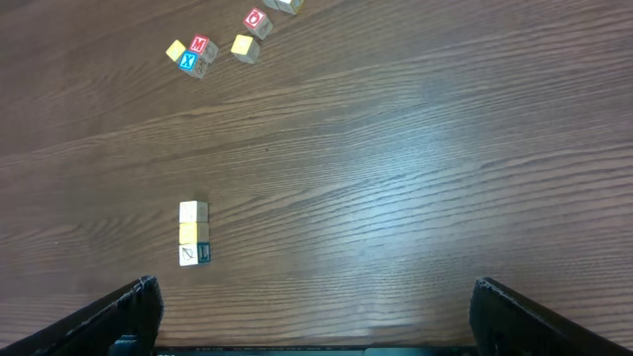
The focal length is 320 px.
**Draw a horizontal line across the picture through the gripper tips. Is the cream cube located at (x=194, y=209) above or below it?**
Above.

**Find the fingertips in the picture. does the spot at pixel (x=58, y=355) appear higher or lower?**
Lower.

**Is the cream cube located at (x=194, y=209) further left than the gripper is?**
Yes.

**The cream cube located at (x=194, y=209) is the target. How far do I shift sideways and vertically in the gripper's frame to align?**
178 mm to the left, 168 mm down.

